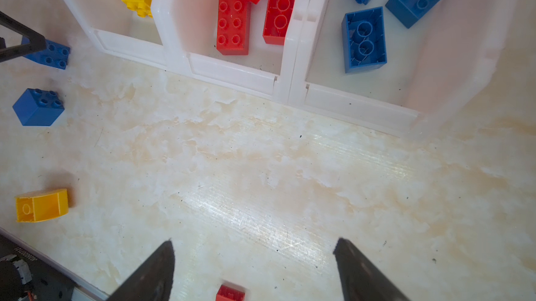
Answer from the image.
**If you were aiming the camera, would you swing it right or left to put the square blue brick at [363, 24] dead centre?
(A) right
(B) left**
(A) right

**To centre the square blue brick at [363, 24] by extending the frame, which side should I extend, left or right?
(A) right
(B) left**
(A) right

